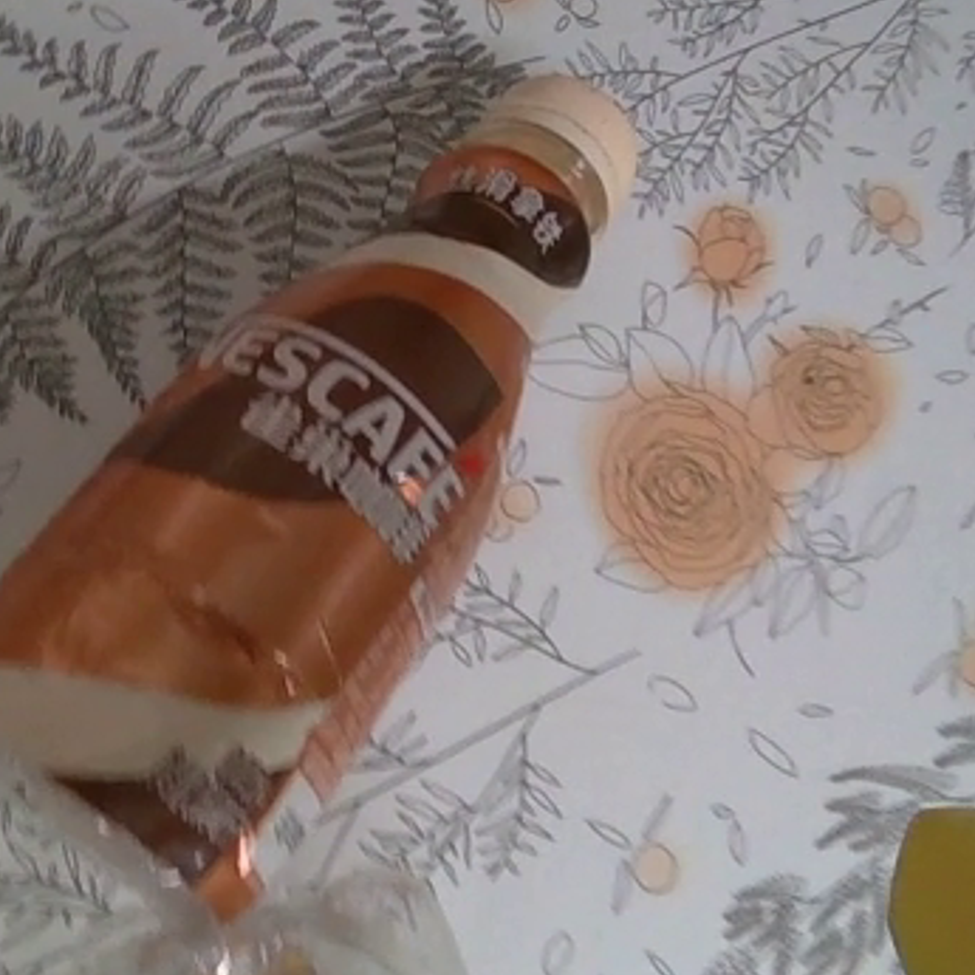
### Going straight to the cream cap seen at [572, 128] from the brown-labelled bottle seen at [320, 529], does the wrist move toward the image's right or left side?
right

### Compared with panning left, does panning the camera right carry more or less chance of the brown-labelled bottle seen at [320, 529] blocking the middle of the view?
less

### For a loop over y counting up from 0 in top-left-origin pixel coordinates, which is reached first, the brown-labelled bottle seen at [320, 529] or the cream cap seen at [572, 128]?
the cream cap

